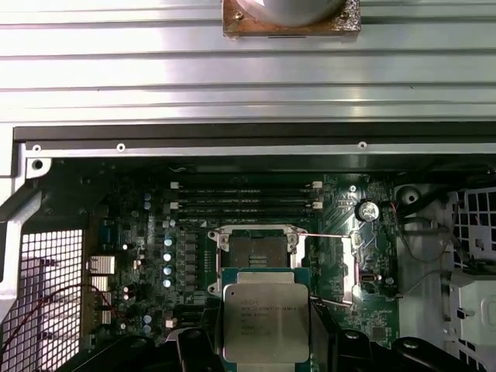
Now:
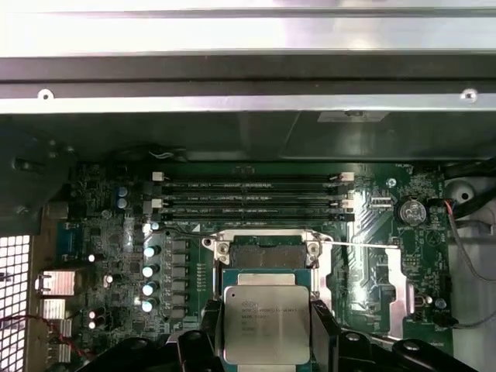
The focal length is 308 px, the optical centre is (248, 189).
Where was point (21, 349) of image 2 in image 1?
[78, 312]
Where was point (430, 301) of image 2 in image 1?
[380, 278]
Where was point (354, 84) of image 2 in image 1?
[296, 139]
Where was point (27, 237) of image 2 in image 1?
[81, 231]
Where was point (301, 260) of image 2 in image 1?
[283, 248]
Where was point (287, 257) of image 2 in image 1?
[272, 246]
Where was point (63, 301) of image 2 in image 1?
[106, 278]
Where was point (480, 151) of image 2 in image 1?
[415, 165]
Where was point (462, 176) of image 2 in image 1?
[410, 182]
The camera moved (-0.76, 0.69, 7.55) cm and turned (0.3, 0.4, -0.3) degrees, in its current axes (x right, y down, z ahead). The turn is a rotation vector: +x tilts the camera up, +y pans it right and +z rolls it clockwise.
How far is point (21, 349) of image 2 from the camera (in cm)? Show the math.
Same point in image 1: (78, 312)
Lens distortion: small
With the camera's turn undone = (78, 312) rotated by (-0.3, -0.4, 0.3) degrees = (74, 313)
Shift in x = 74 - 21 = 53 px
Pixels from centre = 74 - 248 = -174 px
Depth = (focal length * move right - pixels from centre * move ahead) / shift = (308 * (-0.76) - (-174) * 7.55) / 53 = (-234.08 - (-1313.7)) / 53 = 1079.62 / 53 = 20.4 cm
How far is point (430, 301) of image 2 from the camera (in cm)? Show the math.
Same point in image 1: (380, 278)
Lens distortion: small
With the camera's turn undone = (380, 278) rotated by (-0.3, -0.4, 0.3) degrees = (377, 280)
Shift in x = 377 - 430 = -53 px
Pixels from centre = 377 - 248 = 129 px
Depth = (focal length * move right - pixels from centre * move ahead) / shift = (308 * (-0.76) - 129 * 7.55) / (-53) = (-234.08 - 973.95) / (-53) = -1208.03 / (-53) = 22.8 cm
